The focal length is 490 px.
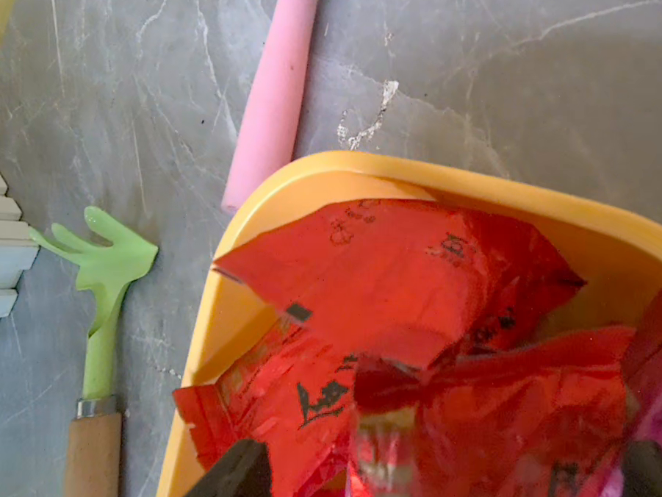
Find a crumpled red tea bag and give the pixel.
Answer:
(479, 404)

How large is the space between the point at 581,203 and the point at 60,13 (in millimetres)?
410

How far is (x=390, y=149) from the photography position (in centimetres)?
20.8

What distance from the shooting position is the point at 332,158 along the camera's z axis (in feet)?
0.469

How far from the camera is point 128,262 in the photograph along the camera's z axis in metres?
0.310

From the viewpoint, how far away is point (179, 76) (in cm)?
30.1

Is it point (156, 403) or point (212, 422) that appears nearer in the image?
point (212, 422)

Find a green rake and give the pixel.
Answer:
(99,276)

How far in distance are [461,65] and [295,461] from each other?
142mm

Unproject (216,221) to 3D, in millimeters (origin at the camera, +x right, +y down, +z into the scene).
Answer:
(-56, -15, 275)

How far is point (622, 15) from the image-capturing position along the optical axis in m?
0.149

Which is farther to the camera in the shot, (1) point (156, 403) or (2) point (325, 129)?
(1) point (156, 403)

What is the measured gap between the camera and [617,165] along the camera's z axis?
15.0cm

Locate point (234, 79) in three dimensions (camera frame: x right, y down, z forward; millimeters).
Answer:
(-49, -85, 272)

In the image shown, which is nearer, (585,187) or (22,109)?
(585,187)

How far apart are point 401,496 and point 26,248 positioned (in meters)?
0.355

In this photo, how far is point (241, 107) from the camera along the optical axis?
268mm

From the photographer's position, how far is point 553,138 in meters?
0.164
